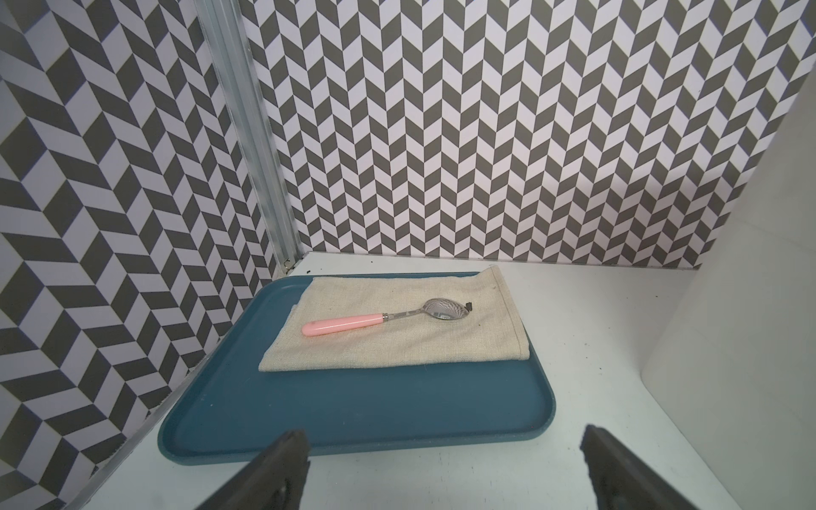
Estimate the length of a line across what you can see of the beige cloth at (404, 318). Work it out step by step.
Real span ≈ 26.4 cm
Opposite edges: (284, 325), (517, 312)
Span in pixels = √((517 − 284)² + (325 − 312)²) = 233 px
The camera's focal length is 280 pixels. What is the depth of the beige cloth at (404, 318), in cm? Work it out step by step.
Depth = focal length × real span / span in pixels = 280 × 26.4 / 233 = 31.7 cm
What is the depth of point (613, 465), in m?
0.073
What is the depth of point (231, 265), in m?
0.397
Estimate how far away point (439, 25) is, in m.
0.360
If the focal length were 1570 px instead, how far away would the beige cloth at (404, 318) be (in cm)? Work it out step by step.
Depth = focal length × real span / span in pixels = 1570 × 26.4 / 233 = 177.9 cm
